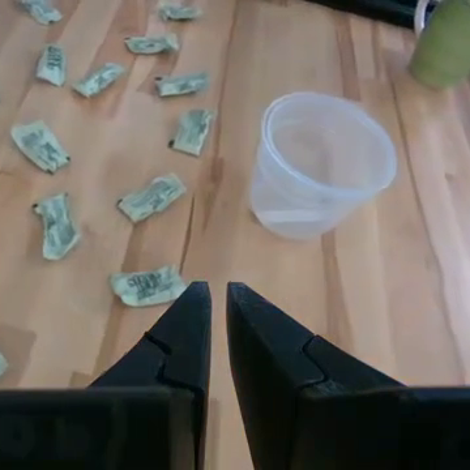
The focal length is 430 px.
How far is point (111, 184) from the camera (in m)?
0.361
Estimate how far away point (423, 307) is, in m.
0.353
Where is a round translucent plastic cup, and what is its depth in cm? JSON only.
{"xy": [324, 169], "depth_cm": 39.2}
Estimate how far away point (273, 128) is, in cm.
33.4
